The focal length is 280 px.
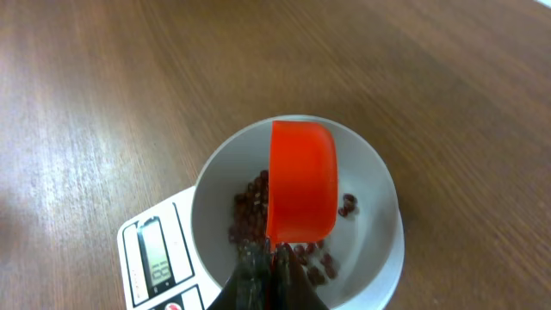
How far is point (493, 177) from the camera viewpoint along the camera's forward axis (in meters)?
0.24

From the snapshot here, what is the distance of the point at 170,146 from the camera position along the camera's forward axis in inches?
12.03

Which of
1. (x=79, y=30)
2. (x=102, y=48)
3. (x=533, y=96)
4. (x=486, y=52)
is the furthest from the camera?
(x=79, y=30)

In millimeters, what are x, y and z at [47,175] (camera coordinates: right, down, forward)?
(-256, 23, 314)

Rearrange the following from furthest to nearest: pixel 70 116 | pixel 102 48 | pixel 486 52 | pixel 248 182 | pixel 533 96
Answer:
pixel 102 48 → pixel 70 116 → pixel 486 52 → pixel 533 96 → pixel 248 182

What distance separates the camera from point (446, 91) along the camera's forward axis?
287 mm

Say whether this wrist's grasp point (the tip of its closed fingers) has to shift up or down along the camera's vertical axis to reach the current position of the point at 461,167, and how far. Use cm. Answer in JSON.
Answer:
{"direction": "up", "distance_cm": 2.3}

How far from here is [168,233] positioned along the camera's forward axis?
23.5 centimetres

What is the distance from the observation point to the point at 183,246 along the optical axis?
0.742ft

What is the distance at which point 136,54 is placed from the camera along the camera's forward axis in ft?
1.30

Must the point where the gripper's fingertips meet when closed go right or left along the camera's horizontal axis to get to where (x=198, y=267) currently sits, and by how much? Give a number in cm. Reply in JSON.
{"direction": "left", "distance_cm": 5.8}

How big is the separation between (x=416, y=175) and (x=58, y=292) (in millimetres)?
335

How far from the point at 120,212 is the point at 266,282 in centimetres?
25.2

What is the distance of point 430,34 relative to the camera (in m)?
0.33

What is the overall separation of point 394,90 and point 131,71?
33.8 cm

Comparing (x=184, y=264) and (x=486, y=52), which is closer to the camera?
(x=184, y=264)

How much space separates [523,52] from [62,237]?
0.51 metres

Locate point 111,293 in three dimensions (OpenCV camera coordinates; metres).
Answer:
(-0.140, 0.120, 0.239)

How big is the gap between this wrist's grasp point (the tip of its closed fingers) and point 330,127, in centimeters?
11.3

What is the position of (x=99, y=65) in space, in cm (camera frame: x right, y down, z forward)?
(-25.0, -12.9, 39.8)

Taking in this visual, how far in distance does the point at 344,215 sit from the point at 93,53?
432 mm

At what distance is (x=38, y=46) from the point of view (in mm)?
447

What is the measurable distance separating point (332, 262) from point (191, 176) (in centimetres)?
16.5

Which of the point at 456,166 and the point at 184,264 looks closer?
the point at 184,264

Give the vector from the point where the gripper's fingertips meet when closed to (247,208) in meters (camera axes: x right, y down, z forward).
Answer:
(-0.018, 0.004, 0.107)

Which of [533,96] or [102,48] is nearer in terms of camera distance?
[533,96]

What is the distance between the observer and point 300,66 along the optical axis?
33.4 cm
